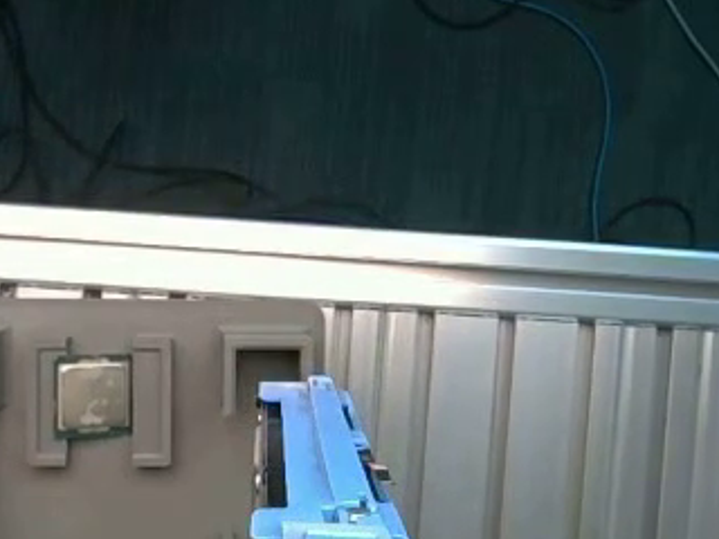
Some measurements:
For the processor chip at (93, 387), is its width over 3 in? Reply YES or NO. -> NO
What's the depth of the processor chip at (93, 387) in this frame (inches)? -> Depth: 15.8 in.
